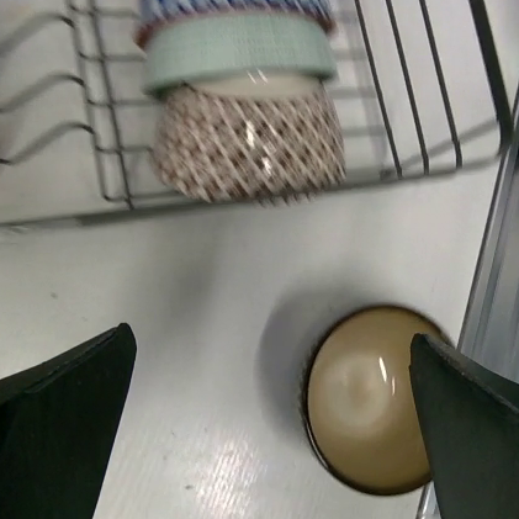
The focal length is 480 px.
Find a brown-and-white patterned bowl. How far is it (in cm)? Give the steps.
Position in the image: (224, 147)
Edge pixels: (154, 144), (341, 141)
Size in pixels = √((341 - 154)² + (144 - 141)²) = 187 px
Actual size ≈ 10.0 cm
Distance from the camera = focal length · actual size / size in pixels = 480 · 10.0 / 187 = 25.7 cm
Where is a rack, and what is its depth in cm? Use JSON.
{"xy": [52, 153], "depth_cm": 29.9}
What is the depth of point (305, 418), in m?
0.268
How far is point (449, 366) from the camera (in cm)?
11.3
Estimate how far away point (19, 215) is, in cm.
28.8
